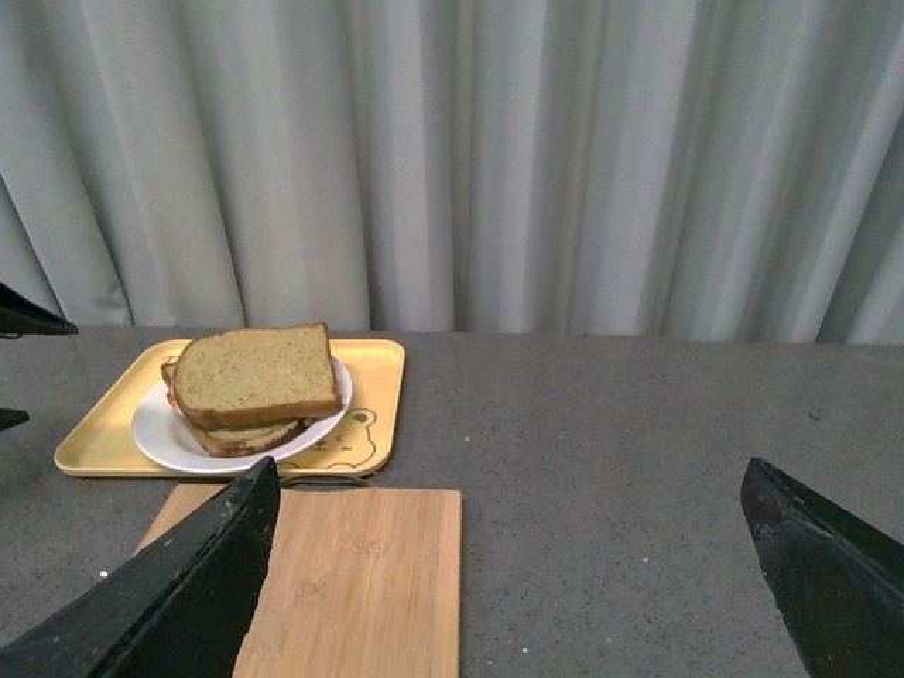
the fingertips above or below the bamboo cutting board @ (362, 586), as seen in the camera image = Above.
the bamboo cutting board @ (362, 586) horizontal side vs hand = Left.
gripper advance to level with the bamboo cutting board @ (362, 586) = 6.9 in.
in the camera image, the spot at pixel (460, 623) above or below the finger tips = Below.
